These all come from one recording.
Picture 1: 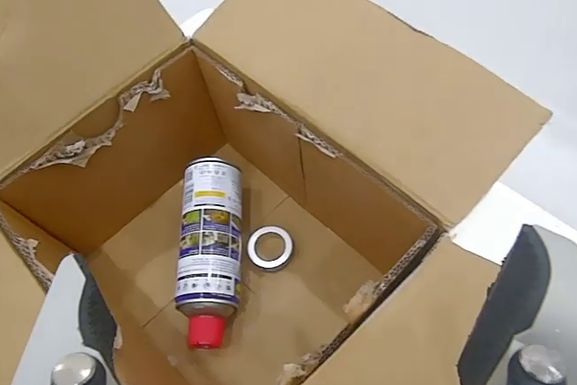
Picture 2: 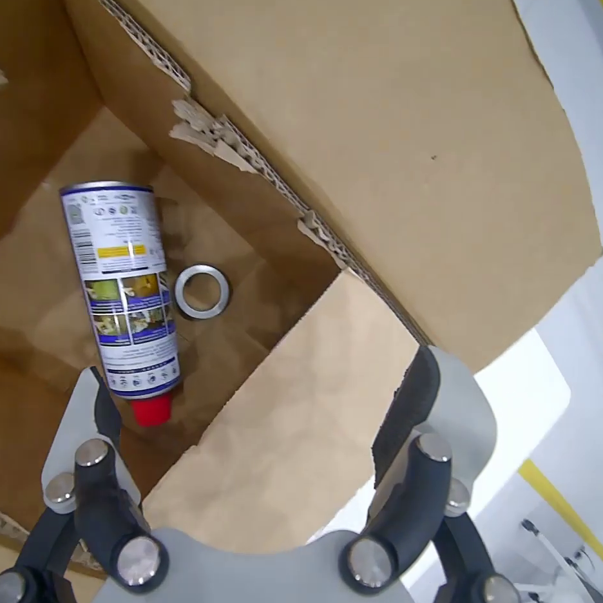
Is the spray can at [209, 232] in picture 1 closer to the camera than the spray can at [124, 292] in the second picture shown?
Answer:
No.
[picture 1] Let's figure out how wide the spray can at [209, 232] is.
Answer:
62mm.
